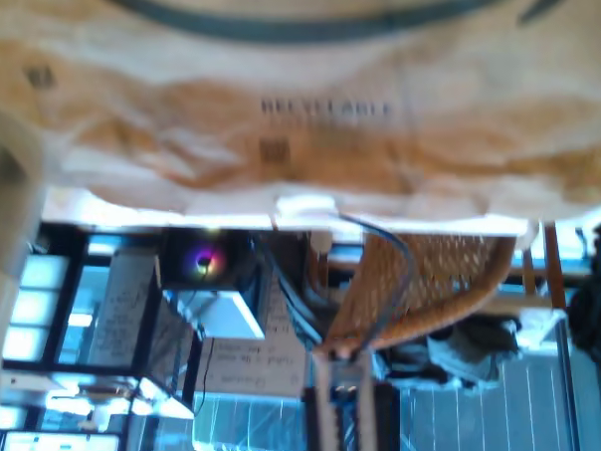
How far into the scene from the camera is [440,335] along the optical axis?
2.031 m

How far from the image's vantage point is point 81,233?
2.698 m

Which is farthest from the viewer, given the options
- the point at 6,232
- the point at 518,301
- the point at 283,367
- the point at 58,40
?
the point at 283,367

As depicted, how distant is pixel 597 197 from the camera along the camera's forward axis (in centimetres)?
49.7

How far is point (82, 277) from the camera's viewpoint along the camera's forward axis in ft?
8.710

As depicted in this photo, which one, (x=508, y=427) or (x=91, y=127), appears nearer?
(x=91, y=127)

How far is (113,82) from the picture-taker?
1.349ft

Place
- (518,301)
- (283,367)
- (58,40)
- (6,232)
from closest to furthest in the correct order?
(58,40) < (6,232) < (518,301) < (283,367)

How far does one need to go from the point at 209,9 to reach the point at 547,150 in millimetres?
265

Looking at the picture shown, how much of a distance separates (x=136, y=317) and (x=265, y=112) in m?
2.214

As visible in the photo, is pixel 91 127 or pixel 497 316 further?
pixel 497 316

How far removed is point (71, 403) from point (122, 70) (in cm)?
198.4

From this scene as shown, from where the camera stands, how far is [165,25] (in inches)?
14.17

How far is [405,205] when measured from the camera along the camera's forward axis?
1.736 ft

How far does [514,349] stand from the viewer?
6.833ft

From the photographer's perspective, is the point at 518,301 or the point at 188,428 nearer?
the point at 518,301

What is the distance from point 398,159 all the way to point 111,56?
221 mm

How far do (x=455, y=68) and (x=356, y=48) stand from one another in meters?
0.064

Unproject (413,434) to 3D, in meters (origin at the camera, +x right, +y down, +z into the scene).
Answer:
(0.555, 1.027, 2.994)

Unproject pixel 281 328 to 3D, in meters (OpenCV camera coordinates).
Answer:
(-0.085, 0.448, 2.642)

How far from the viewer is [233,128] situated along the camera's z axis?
449 mm

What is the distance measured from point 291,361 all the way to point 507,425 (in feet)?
3.745

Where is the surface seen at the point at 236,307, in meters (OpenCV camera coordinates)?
(-0.205, 0.260, 1.925)
